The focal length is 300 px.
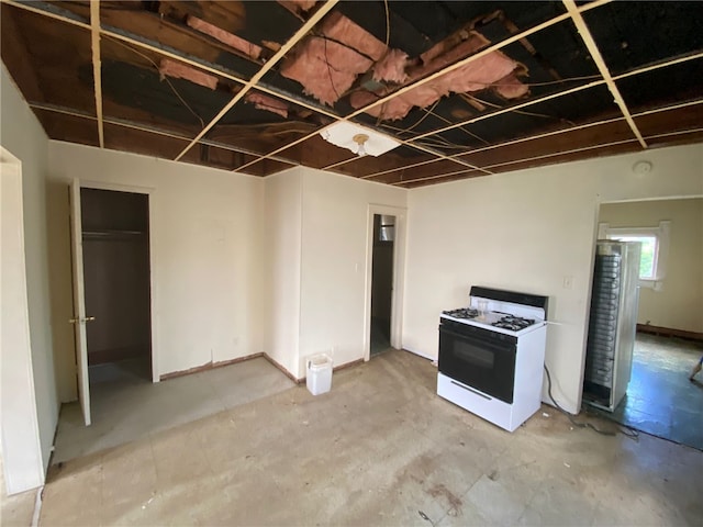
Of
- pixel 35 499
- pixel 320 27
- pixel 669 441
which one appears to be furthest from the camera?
pixel 669 441

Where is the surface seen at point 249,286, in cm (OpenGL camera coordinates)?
(-132, -29, -384)

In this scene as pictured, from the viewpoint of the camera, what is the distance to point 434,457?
7.35ft

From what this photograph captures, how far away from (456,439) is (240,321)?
2.76 metres

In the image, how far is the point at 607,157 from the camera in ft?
8.43

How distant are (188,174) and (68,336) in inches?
76.8

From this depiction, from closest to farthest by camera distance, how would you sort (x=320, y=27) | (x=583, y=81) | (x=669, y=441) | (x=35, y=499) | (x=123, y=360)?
(x=320, y=27) → (x=583, y=81) → (x=35, y=499) → (x=669, y=441) → (x=123, y=360)

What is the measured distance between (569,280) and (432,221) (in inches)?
66.5

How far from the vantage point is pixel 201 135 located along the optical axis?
7.73 feet

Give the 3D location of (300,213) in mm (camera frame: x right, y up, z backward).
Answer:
(-543, 531, -3137)

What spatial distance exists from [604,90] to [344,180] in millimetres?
2365

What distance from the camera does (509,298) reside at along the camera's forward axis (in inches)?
122

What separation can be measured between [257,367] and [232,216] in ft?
6.20

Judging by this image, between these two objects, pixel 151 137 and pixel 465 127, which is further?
pixel 151 137

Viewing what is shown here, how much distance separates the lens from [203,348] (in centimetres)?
355

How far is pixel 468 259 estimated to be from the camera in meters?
3.59

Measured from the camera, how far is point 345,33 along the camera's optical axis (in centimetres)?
123

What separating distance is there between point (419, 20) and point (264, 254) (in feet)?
10.4

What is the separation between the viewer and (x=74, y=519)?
65.8 inches

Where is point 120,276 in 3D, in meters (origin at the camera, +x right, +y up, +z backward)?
(-2.97, -0.16, -3.79)

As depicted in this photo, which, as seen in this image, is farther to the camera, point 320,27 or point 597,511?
point 597,511

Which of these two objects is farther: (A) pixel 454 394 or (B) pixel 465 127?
(A) pixel 454 394

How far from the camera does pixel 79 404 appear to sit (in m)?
2.78
